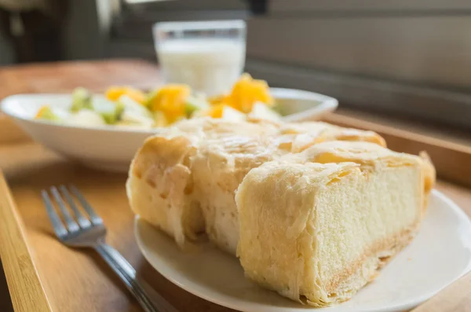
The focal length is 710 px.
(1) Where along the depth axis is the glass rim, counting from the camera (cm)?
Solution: 58.0
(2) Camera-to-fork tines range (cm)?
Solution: 36.9
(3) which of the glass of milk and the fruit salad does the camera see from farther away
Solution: glass of milk
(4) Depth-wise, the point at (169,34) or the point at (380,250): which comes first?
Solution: point at (380,250)
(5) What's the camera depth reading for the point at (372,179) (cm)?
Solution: 30.2
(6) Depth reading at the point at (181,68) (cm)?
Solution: 57.2
